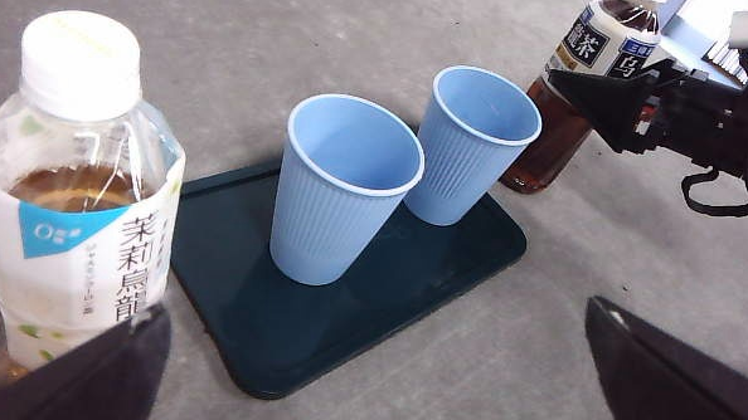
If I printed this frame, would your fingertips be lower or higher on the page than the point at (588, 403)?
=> Higher
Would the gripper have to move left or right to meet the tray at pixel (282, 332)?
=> Left
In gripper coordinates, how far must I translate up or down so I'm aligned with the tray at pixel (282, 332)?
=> 14.1 centimeters down
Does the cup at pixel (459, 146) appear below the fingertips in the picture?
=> No
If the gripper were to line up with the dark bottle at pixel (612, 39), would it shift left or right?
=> Right
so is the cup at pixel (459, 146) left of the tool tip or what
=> No
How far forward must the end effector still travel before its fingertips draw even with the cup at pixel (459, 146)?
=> 27.4 centimeters
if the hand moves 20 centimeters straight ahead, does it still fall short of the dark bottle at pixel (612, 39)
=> Yes
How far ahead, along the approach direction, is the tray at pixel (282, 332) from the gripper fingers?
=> 19.2 centimeters
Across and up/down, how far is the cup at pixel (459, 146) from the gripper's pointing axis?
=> 5.4 centimeters right, 4.6 centimeters down
